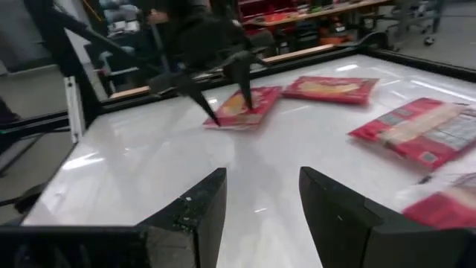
Would a gripper starting at the right edge of the image have less or more risk of hitting the red popcorn bag seen at <425, 130> than one at the left edge?
Answer: more
Is the gripper's right side, from the camera's view, the side facing the red packet seen at <346, 90>?
Answer: yes
